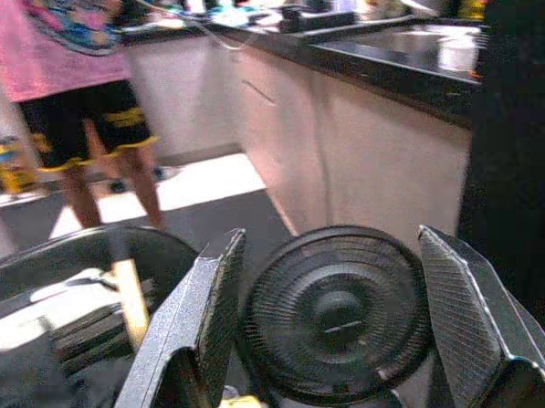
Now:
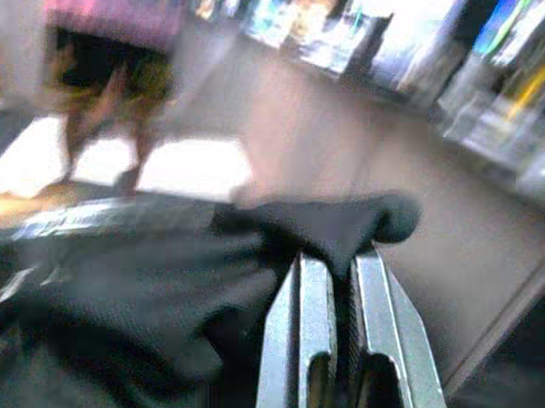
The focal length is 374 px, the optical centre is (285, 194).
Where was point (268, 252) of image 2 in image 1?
moved
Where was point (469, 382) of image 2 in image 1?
hidden
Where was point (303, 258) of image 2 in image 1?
moved
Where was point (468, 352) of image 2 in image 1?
hidden
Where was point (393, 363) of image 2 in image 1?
on the gripper
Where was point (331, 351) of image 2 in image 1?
on the gripper
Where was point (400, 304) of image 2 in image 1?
on the gripper
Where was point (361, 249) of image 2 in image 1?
on the gripper
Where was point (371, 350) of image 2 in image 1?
on the gripper
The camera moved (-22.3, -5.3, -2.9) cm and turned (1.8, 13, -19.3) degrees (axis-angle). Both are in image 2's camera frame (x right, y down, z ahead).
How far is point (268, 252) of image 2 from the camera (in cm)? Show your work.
Match in image 1: it moved, so can't triangulate
Depth ≈ 10.3 cm
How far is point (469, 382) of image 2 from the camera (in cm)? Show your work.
Match in image 1: hidden, so can't triangulate
Depth ≈ 52.1 cm
